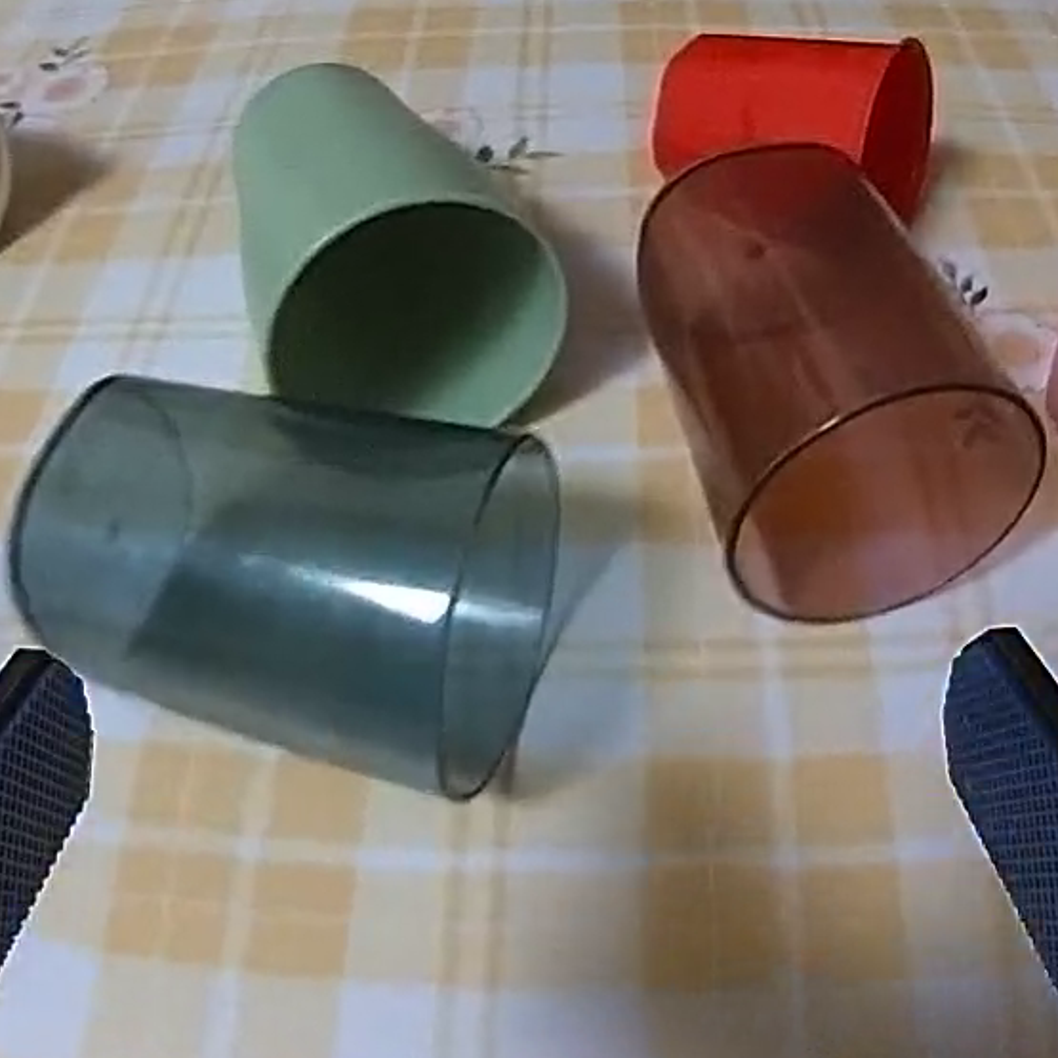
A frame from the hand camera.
Question: Putting the green cup @ (393, 281) and the brown cup @ (807, 357) in a lunchbox without changing their sideways order in the image, on which side does the green cup @ (393, 281) end up: left or right?
A) right
B) left
Answer: B) left

Question: Splitting the image with a vertical line between the brown cup @ (807, 357) and the teal cup @ (319, 582), is the teal cup @ (319, 582) in the left or right part?
A) left
B) right
Answer: A) left

Question: Imagine walking toward the camera from a point far beyond both objects along its line of sight. Which would you reach second, the green cup @ (393, 281) or the teal cup @ (319, 582)?
A) the teal cup
B) the green cup
Answer: A) the teal cup

Question: Using top-left origin pixel coordinates, which of the teal cup @ (319, 582) or the brown cup @ (807, 357) has the maximum vertical coordinate?
A) the brown cup
B) the teal cup
Answer: B) the teal cup

